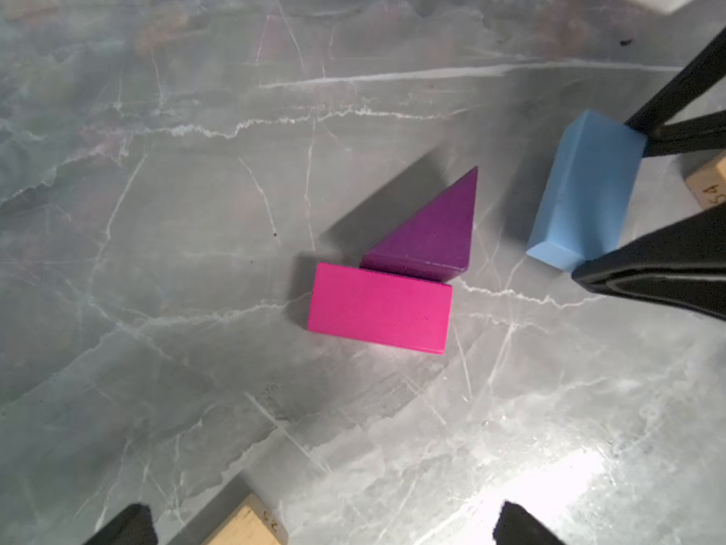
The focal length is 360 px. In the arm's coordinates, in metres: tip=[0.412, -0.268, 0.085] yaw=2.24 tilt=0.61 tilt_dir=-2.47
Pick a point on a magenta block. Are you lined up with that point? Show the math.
Magenta block: pixel (366, 305)
Spot straight below the gripper: (332, 460)
Offset right in the image: about 0.015 m
Offset up in the image: about 0.064 m
Image right, in the arm's axes = (cos(yaw), sin(yaw)) = (cos(2.24), sin(2.24)) = (-0.620, 0.784)
Image up, in the arm's axes = (-sin(yaw), cos(yaw)) = (-0.784, -0.620)
Move = offset right * image right + offset up * image up = 0.015 * (-0.620, 0.784) + 0.064 * (-0.784, -0.620) = (-0.059, -0.028) m
Target = tip + move = (0.412, -0.268) + (-0.059, -0.028) = (0.353, -0.296) m
Distance to move = sqrt((-0.059)^2 + (-0.028)^2) = 0.065 m
Lined up (within 0.02 m)? 0.065 >= 0.02, so no
